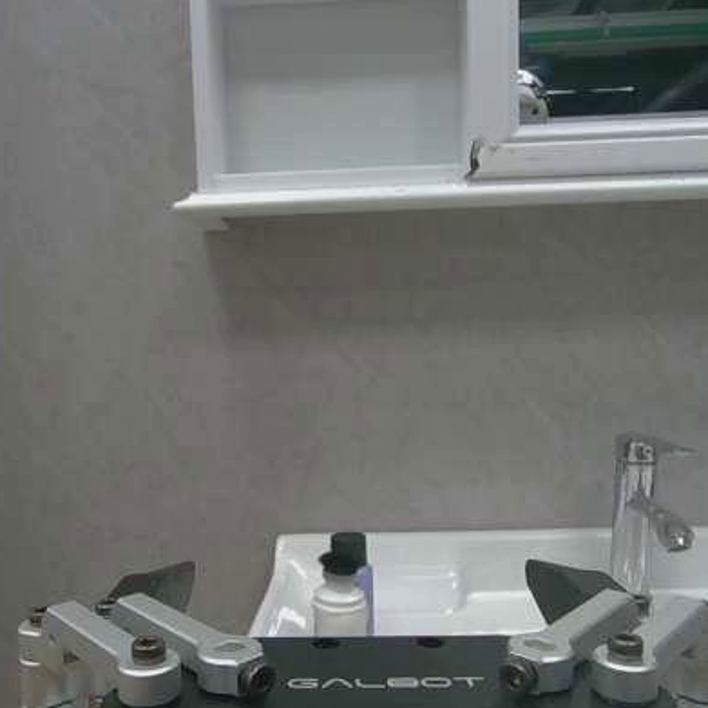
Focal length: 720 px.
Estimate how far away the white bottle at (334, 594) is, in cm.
53.3
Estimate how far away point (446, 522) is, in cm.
85.9
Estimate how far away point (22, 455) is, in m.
0.88
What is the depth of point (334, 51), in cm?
80.1
